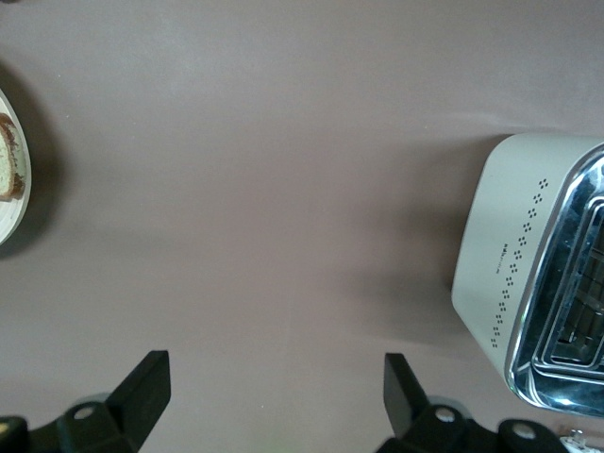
(1) Which side of the gripper, from the camera's view, would a correct description put the toaster on, right or left?
Solution: Right.
(2) To slide the toaster to the horizontal centre of the photo, which way should it move, right or left?
Solution: Left.
